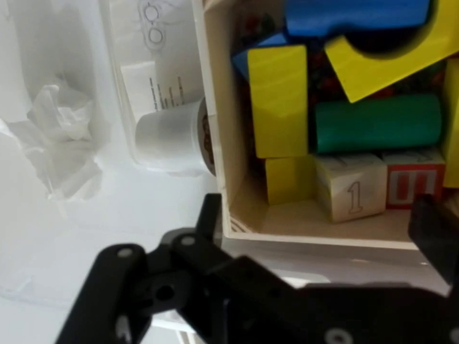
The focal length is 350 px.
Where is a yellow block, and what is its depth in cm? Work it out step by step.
Location: (277, 63)
Endpoints: (276, 47), (283, 156)
Size in the image = sqrt((283 - 276)**2 + (156 - 47)**2) = 109 px
Actual size ~ 5.9 cm
Distance from the camera = focal length * actual size / size in the image = 350 * 5.9 / 109 = 18.9 cm
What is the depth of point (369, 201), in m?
0.186
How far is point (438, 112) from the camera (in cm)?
17.4
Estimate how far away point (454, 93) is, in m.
0.168
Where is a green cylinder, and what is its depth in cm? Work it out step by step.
Location: (396, 122)
Endpoints: (316, 127), (441, 119)
Size in the image = sqrt((441 - 316)**2 + (127 - 119)**2) = 125 px
Actual size ~ 6.1 cm
Distance from the camera = focal length * actual size / size in the image = 350 * 6.1 / 125 = 17.1 cm
